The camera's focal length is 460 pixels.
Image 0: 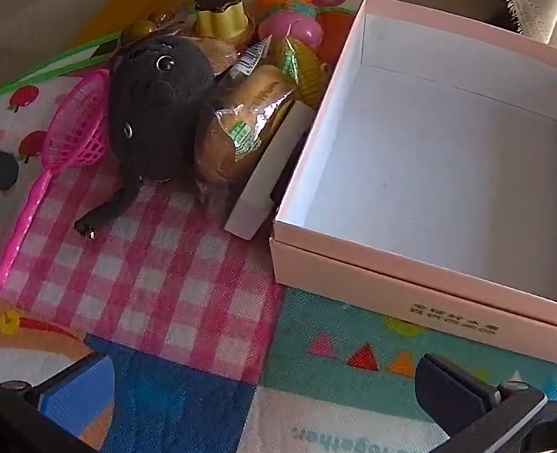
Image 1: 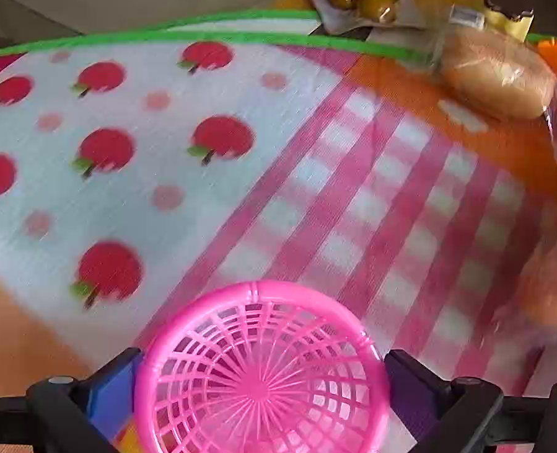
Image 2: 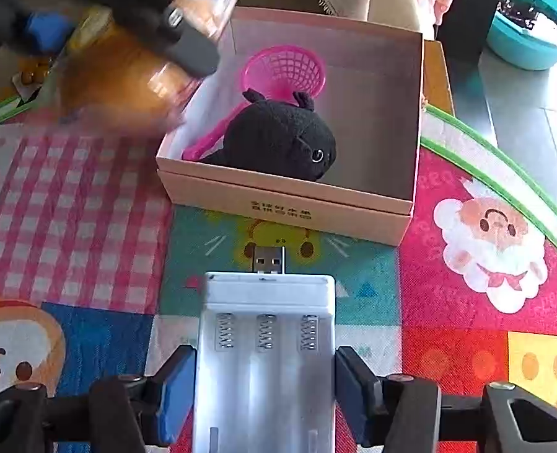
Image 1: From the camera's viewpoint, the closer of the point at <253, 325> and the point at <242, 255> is the point at <253, 325>.
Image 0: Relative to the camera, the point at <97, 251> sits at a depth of 284 millimetres.
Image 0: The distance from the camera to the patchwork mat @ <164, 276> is 275 millimetres.
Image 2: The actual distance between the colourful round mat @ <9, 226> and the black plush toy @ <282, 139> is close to 277 millimetres.
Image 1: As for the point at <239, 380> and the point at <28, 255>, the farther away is the point at <28, 255>.
